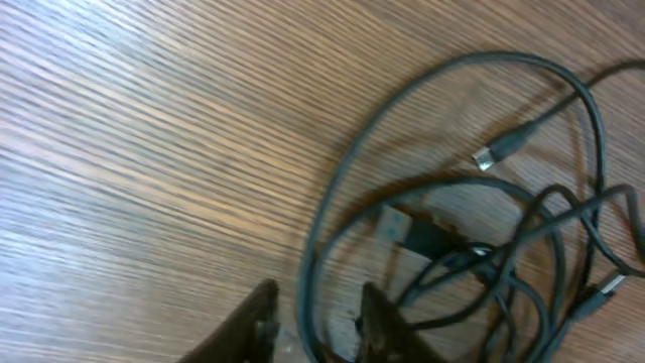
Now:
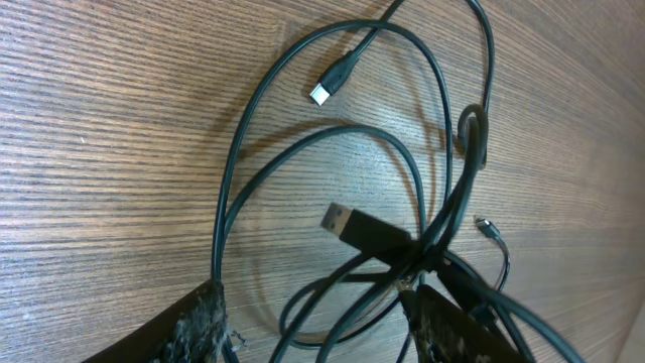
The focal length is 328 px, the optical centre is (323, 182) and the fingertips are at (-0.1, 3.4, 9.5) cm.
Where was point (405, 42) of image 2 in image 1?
[586, 122]
